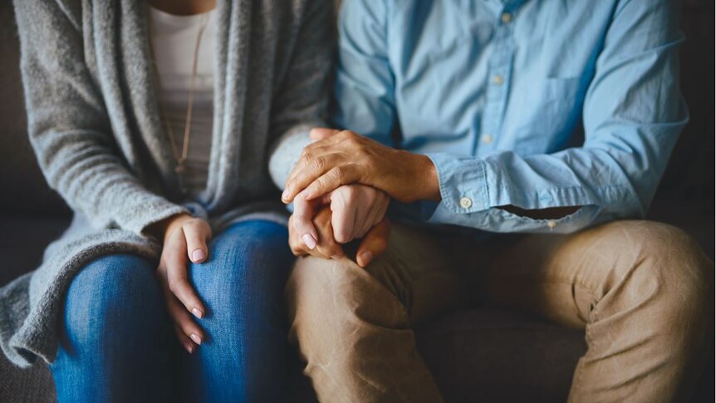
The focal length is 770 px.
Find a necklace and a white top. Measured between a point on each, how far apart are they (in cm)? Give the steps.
Necklace: pixel (189, 110), depth ≈ 107.2 cm
White top: pixel (179, 80), depth ≈ 106.6 cm
Offset in the image plane ≈ 4.4 cm
Depth offset = 107.2 - 106.6 = 0.6 cm
Total distance = sqrt(offset in the image plane^2 + depth offset^2) = sqrt(4.4^2 + 0.6^2) = 4.4 cm
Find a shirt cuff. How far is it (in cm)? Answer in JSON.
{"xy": [461, 183], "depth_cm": 92.6}
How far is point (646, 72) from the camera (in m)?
0.962
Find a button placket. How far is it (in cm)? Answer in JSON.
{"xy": [497, 81], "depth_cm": 103.7}
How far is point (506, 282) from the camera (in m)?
1.011
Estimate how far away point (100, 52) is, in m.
0.997
